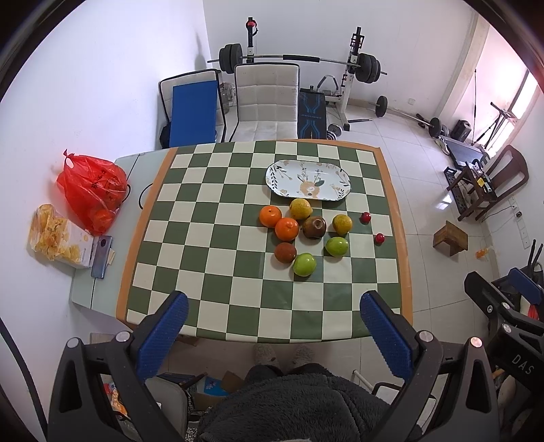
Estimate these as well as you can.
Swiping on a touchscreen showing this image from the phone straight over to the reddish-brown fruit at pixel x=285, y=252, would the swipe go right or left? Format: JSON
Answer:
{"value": "right"}
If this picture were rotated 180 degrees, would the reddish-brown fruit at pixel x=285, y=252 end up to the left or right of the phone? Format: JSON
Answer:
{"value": "left"}
